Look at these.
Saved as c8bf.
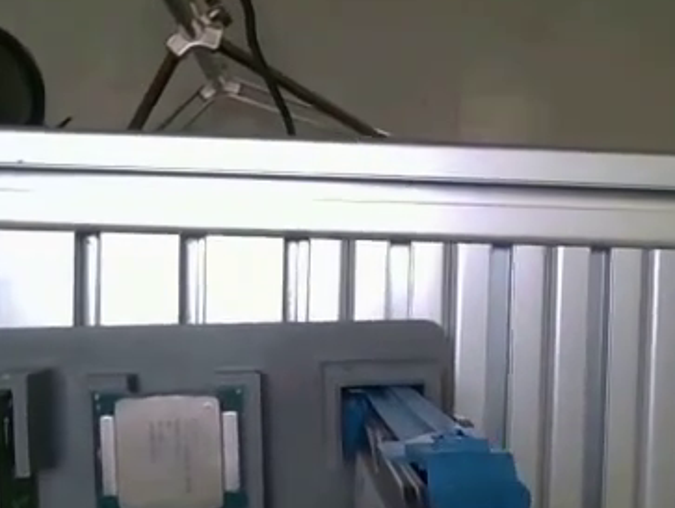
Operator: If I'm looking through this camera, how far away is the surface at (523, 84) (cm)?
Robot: 117.4
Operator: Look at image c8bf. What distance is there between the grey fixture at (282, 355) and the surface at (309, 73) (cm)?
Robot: 93.2
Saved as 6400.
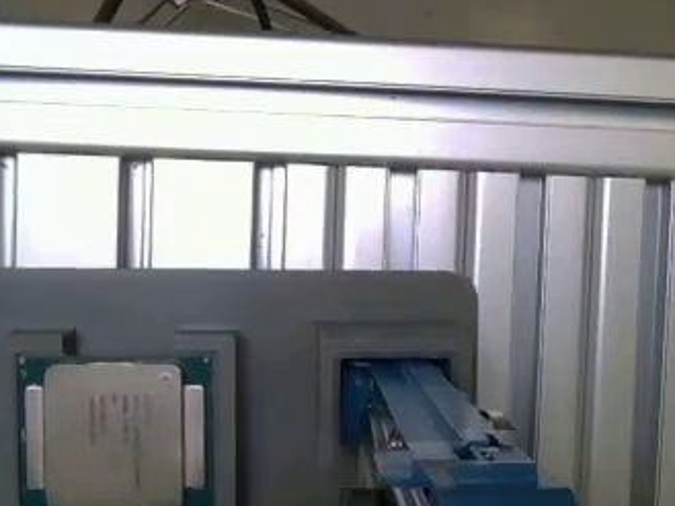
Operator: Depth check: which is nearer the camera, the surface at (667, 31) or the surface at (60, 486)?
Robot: surface at (60, 486)
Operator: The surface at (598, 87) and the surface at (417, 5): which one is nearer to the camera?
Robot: surface at (598, 87)
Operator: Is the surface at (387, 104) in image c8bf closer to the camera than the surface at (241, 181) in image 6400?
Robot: No.
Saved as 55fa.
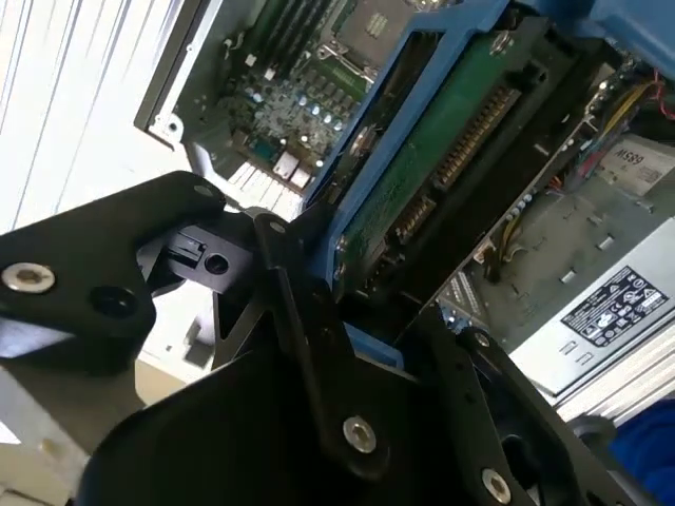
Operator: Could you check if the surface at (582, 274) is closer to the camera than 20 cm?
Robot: No.
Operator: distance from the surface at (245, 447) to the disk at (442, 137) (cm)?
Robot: 8.4
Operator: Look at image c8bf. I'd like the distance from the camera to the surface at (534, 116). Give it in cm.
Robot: 116.7
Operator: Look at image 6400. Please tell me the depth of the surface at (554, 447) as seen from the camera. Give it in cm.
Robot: 25.5
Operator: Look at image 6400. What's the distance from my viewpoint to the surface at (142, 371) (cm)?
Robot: 23.1
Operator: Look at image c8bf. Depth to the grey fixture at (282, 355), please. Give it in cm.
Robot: 27.9
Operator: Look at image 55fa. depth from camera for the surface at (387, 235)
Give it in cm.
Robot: 11.1
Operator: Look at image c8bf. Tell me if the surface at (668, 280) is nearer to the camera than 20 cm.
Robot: No.
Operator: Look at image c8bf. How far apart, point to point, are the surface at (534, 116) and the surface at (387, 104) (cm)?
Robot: 23.2
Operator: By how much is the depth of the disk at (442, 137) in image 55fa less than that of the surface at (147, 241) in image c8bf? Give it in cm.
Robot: 18.6
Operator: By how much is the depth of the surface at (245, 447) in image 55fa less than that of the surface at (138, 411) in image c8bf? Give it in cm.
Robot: 20.3
